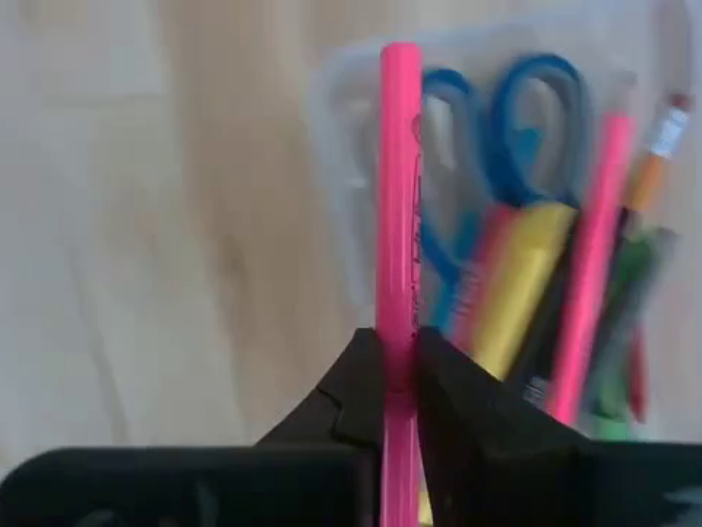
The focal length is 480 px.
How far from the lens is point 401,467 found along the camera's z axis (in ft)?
0.30

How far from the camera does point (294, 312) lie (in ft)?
0.58

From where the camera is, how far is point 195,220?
0.17 metres

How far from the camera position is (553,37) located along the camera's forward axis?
0.17 metres

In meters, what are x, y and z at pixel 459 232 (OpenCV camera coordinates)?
(0.038, -0.011, 0.169)

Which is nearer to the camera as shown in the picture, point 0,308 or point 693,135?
point 0,308

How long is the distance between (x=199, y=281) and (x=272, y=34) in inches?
3.46

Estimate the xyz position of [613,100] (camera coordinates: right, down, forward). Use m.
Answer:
(0.098, -0.061, 0.179)

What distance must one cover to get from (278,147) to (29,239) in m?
0.09

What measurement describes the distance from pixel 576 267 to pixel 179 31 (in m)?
0.15

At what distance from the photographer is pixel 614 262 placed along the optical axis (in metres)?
0.15

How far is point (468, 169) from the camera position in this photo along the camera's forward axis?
6.16 inches

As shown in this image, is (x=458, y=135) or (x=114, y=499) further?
(x=458, y=135)

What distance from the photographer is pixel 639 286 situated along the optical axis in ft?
0.54

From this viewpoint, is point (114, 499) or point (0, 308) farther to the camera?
point (0, 308)

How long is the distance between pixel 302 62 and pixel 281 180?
0.04 m

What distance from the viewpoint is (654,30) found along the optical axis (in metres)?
0.18

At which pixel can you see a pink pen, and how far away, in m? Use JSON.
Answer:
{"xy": [399, 207], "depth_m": 0.096}
